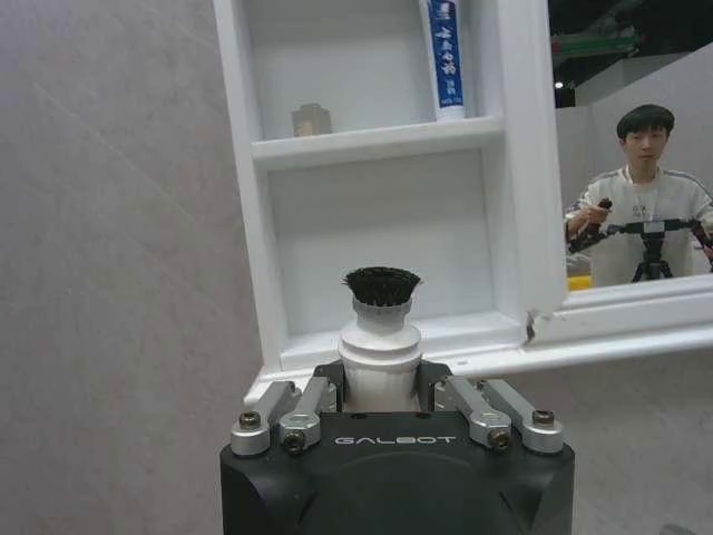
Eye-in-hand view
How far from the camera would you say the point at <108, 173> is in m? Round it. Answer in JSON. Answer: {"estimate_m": 0.49}
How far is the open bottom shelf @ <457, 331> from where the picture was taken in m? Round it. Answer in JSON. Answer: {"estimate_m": 0.43}
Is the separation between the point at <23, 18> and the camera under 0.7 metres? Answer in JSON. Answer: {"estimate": true}
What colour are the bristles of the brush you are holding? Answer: The bristles are black.
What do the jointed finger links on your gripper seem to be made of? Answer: They seem to be made of metal.
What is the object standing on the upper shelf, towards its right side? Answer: It is a tube that looks like toothpaste.
